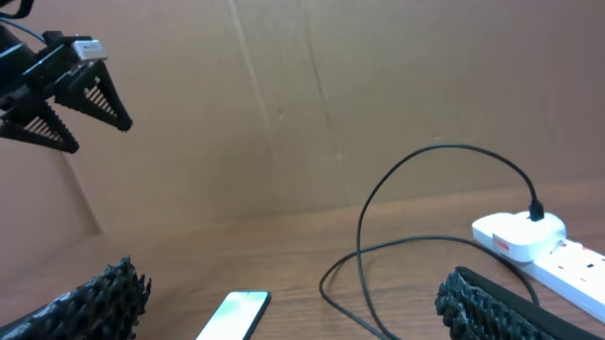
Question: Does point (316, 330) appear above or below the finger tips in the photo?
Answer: Below.

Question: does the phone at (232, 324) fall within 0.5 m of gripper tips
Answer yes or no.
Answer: Yes.

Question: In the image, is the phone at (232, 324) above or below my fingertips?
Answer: Below.

